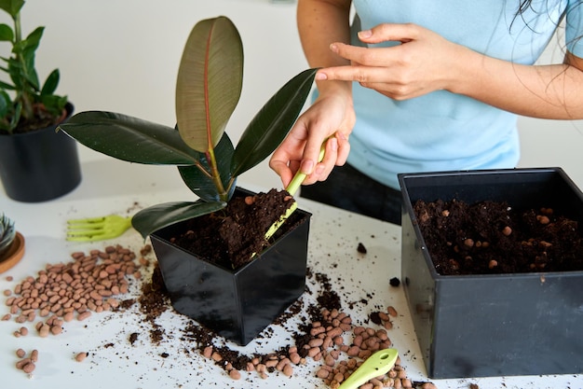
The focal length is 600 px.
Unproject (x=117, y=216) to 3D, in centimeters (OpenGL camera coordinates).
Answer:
(-36, -5, -124)

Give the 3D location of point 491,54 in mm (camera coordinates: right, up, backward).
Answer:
(367, 257, -1102)

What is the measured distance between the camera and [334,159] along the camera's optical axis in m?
0.98

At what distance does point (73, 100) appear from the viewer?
2.57 m

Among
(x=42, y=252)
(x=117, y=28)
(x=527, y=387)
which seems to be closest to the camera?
(x=527, y=387)

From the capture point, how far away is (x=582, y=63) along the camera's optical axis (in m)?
1.00

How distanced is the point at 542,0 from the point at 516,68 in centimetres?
12

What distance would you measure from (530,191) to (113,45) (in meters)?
2.17

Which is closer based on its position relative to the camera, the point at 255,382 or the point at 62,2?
the point at 255,382

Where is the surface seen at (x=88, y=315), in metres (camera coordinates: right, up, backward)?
(-0.34, -0.20, -1.00)

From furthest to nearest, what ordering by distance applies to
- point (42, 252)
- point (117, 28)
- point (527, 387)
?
point (117, 28) → point (42, 252) → point (527, 387)

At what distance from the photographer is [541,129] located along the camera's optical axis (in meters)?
2.21

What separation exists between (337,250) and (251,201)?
0.28m

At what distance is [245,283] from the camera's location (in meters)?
0.87

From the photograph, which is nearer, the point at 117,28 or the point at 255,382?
the point at 255,382

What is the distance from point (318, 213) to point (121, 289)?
426 millimetres

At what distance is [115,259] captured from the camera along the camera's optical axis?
1.13 metres

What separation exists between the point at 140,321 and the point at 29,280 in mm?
244

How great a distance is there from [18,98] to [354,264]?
0.80 m

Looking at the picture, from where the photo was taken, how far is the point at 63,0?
2758 millimetres

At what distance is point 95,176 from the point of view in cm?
140

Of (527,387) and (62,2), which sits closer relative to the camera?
(527,387)

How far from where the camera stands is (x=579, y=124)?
2078mm
